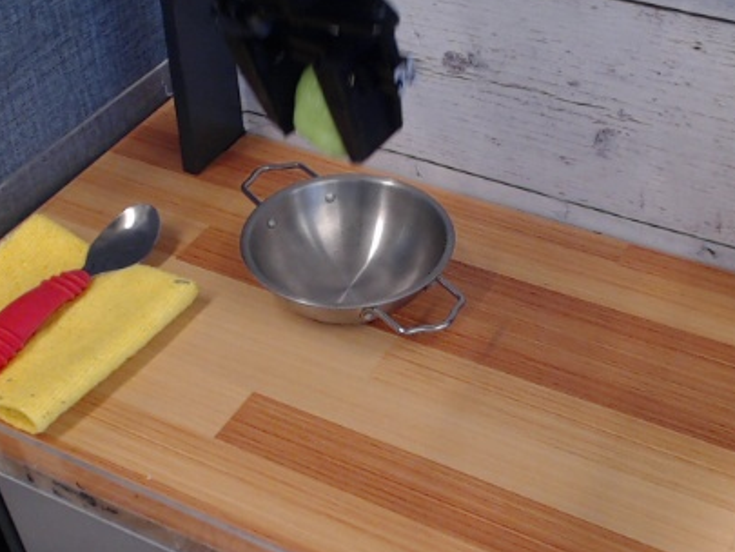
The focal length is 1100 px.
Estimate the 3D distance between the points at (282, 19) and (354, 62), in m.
0.03
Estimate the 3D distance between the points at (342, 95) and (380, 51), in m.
0.02
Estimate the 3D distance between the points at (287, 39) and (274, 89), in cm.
3.1
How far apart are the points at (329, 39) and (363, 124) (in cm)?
3.3
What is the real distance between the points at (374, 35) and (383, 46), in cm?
0.8
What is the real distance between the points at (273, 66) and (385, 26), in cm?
8.0
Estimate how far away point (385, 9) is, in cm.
37.8
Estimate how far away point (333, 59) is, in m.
0.39
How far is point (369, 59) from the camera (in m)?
0.39
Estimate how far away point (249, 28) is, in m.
0.42
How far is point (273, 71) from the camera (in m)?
0.44
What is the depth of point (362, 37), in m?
0.39
